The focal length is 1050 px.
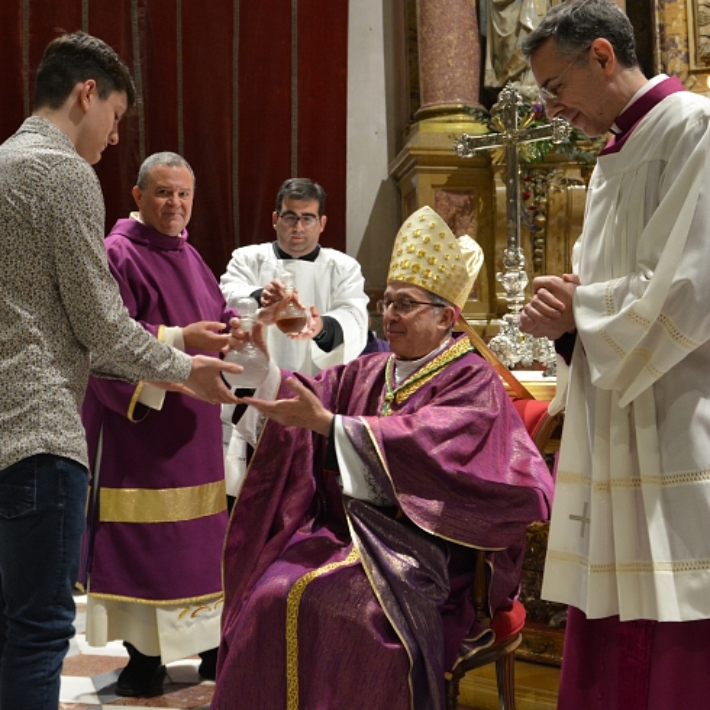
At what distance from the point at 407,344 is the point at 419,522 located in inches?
20.6

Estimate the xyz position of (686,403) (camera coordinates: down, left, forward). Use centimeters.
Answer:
(9, -64, 206)

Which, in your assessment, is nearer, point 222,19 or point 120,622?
point 120,622

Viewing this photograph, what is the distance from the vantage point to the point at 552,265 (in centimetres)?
616

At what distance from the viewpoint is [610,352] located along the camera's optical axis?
6.78 feet

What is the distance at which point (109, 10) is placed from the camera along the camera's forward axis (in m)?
6.68

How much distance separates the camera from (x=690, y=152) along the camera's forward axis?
2048 mm

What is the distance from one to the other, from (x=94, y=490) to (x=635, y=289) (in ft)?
6.90

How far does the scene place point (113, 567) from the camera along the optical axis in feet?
11.3

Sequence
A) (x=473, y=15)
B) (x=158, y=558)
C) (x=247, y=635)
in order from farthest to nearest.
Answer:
(x=473, y=15)
(x=158, y=558)
(x=247, y=635)

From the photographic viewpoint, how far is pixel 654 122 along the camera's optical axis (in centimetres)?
213

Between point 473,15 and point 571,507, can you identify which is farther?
point 473,15

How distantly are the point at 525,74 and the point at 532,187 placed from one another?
70 centimetres

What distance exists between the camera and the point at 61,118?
2.34 meters

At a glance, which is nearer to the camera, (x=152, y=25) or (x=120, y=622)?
(x=120, y=622)

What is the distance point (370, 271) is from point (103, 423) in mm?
3583

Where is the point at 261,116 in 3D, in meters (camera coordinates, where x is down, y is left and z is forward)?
(-1.58, 0.62, 6.93)

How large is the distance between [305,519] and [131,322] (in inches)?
32.3

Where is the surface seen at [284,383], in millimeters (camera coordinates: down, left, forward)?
(75, 188, 2797)

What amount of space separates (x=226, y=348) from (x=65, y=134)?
71 cm

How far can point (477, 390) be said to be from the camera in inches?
109

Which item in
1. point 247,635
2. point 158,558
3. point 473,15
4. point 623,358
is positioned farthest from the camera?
point 473,15

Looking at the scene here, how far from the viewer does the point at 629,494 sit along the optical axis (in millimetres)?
2093
